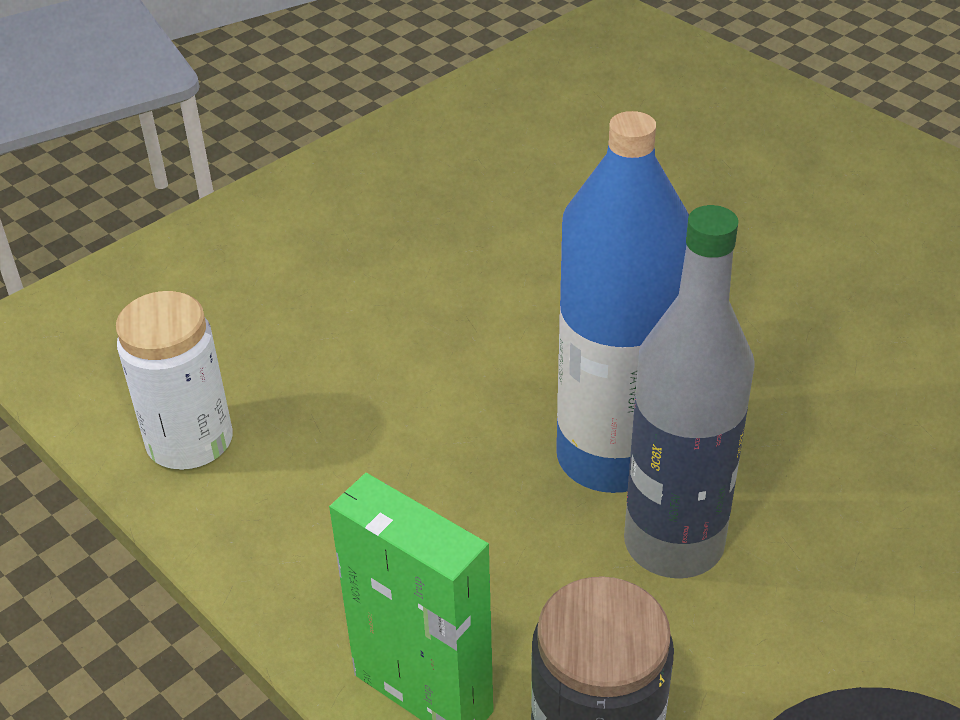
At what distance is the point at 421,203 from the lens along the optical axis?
4.359 ft

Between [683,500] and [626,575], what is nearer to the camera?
[683,500]

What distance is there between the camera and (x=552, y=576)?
991 mm

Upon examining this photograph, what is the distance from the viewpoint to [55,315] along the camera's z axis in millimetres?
1217

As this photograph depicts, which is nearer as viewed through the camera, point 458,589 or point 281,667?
point 458,589

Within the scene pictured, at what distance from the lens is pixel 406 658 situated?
2.832 ft

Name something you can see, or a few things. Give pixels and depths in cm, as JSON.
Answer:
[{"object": "jar", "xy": [601, 654], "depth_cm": 80.8}, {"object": "bottle", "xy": [613, 298], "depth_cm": 91.3}]

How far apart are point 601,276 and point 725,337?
3.97 inches

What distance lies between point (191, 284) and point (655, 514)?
1.718 ft

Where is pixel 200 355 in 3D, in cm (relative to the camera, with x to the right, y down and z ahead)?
(-21.0, -0.3, 100.6)

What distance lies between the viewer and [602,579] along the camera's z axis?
2.784ft

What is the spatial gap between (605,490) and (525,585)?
110 mm

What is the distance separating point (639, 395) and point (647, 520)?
0.360ft

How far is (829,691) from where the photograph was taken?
3.001 ft

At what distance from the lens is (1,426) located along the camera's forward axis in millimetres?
2390

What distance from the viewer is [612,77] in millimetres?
1491

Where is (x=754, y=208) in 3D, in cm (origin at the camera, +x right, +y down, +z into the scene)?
(26.8, -14.8, 131.1)

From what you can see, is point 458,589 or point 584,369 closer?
point 458,589
